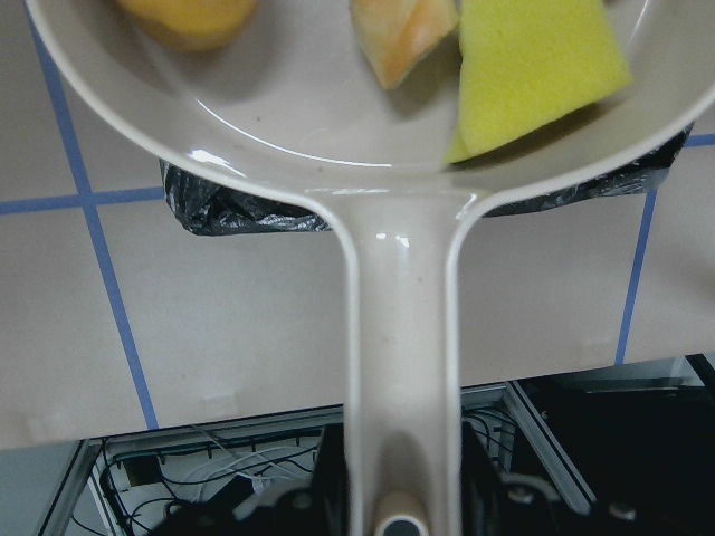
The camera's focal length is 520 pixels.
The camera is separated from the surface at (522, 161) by 191 millimeters.
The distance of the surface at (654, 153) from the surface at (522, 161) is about 146 millimeters.
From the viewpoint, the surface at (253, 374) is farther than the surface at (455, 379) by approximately 338 millimeters.
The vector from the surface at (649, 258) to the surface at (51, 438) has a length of 580 millimeters.
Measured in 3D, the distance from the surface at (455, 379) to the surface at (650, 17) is 154 millimeters.
